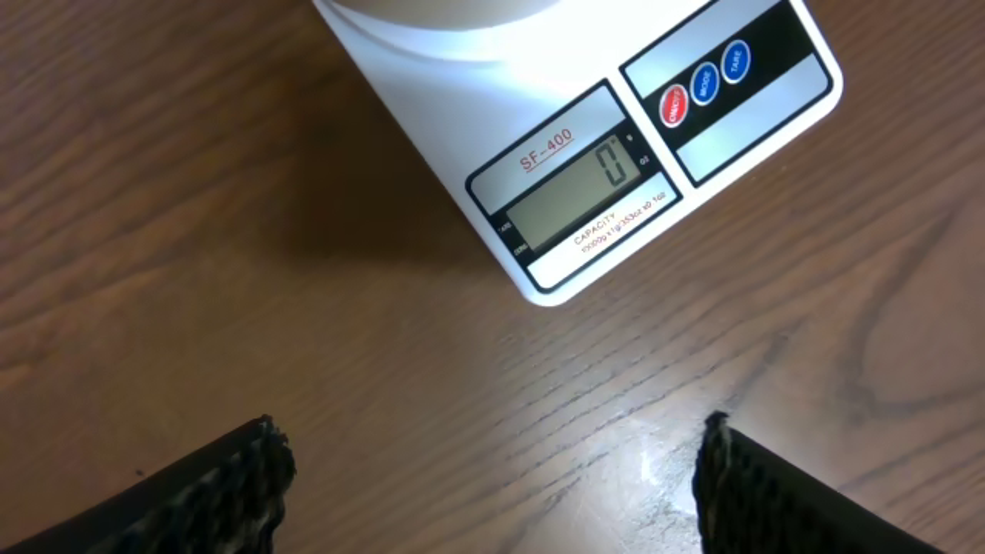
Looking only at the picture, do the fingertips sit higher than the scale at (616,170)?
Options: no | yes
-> no
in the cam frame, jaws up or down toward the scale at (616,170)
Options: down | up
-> up
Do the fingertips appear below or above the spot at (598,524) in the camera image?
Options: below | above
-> above
